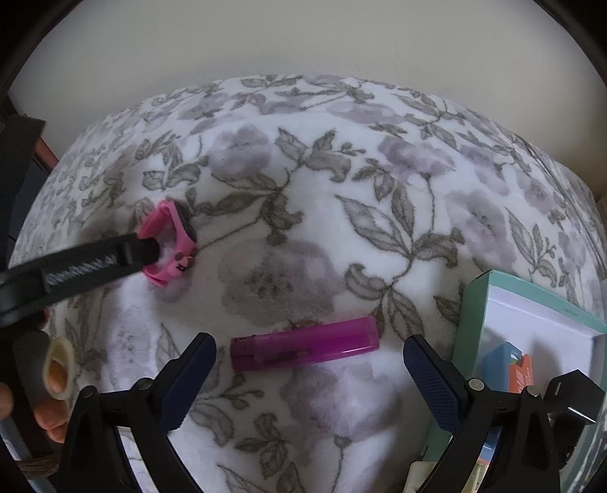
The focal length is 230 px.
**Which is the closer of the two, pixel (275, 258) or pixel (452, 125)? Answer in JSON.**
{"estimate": "pixel (275, 258)"}

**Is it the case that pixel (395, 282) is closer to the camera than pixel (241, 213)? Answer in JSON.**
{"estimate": true}

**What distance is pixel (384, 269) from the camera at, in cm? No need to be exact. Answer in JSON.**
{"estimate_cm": 14}

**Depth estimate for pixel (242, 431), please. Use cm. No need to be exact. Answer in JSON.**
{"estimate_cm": 11}

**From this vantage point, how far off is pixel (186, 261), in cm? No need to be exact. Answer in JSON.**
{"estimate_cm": 14}

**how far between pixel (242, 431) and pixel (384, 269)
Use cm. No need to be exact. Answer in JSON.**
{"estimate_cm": 13}

